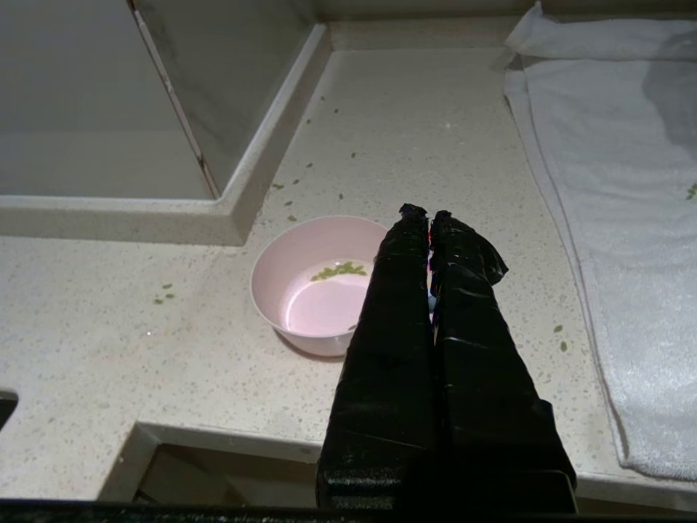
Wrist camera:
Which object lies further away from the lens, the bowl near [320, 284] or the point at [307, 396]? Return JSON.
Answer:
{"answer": "bowl near [320, 284]"}
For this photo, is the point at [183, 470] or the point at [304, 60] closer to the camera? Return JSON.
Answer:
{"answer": "point at [183, 470]"}
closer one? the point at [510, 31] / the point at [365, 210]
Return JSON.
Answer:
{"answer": "point at [365, 210]"}
